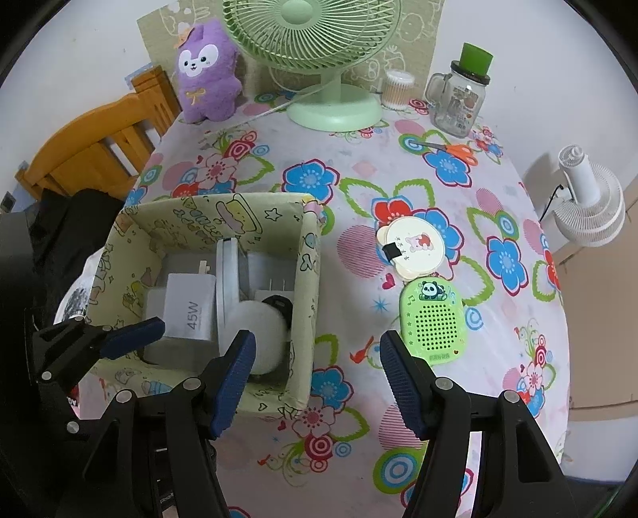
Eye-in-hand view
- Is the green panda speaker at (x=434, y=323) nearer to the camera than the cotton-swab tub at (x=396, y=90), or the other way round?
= green panda speaker
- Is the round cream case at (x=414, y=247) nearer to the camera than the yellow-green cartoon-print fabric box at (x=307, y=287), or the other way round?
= yellow-green cartoon-print fabric box
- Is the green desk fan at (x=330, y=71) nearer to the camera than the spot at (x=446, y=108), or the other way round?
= green desk fan at (x=330, y=71)
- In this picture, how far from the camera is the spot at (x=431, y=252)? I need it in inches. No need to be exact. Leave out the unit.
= 10
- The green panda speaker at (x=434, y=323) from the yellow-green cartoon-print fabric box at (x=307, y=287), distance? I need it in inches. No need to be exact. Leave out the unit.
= 6
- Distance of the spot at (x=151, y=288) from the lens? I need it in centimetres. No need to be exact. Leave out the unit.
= 23
